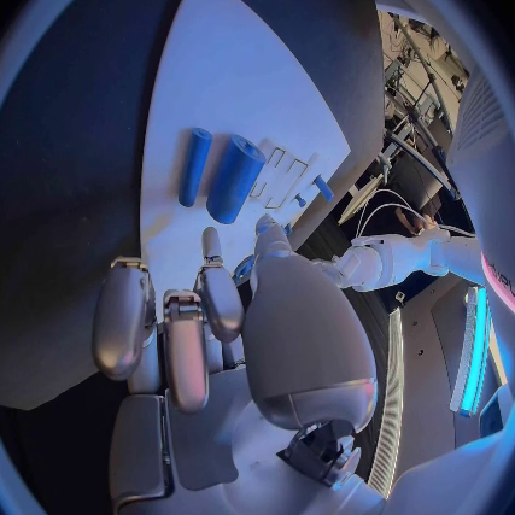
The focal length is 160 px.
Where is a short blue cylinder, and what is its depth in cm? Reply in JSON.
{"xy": [240, 164], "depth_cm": 11.1}
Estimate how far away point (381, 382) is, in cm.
151.8
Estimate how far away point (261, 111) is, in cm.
11.2
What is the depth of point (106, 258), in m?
0.114
